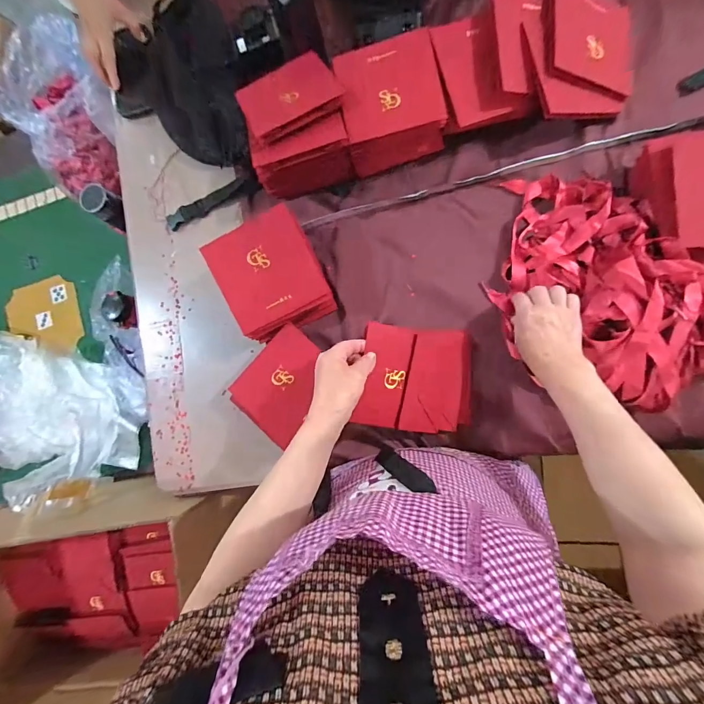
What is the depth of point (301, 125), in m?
0.49
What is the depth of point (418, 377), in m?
0.49
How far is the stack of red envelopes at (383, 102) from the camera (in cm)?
53.1
